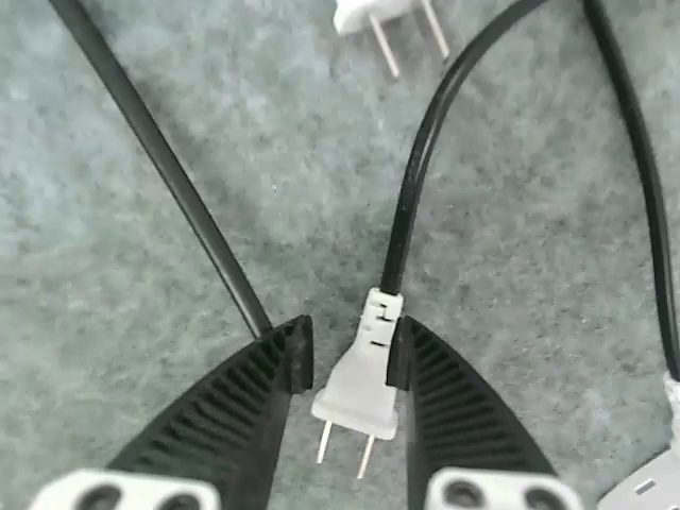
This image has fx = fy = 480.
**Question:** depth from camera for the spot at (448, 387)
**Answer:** I'd say 10.4cm.

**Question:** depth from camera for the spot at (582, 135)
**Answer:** I'd say 14.6cm.

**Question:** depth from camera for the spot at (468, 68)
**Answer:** I'd say 13.0cm.

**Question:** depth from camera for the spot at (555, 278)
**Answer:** I'd say 15.9cm.

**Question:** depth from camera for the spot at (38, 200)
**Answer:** I'd say 12.9cm.

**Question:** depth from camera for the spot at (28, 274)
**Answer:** I'd say 13.4cm.

